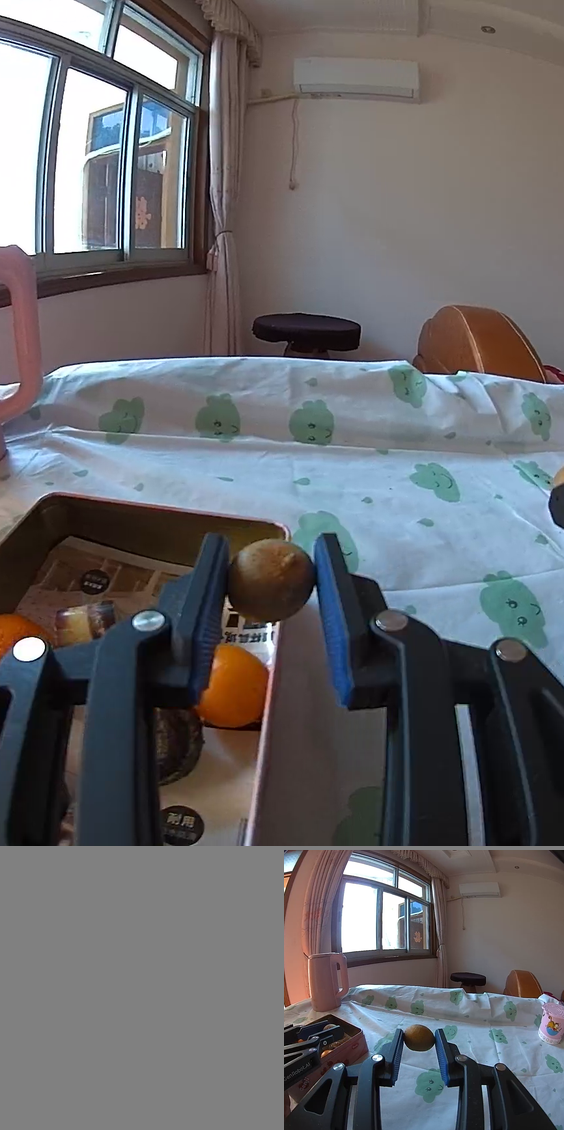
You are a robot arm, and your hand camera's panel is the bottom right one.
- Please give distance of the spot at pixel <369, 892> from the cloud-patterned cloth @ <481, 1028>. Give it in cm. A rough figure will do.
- 176 centimetres
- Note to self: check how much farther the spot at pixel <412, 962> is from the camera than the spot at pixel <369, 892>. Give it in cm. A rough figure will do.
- Close to 71 centimetres.
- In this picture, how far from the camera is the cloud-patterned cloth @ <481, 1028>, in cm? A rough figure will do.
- Maybe 31 centimetres.
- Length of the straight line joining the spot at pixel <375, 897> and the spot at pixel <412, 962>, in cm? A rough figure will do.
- Estimated: 107 centimetres.
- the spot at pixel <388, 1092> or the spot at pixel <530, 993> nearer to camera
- The spot at pixel <388, 1092> is the nearer one.
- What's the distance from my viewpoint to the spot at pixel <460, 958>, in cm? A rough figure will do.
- The camera is 243 centimetres from the spot at pixel <460, 958>.
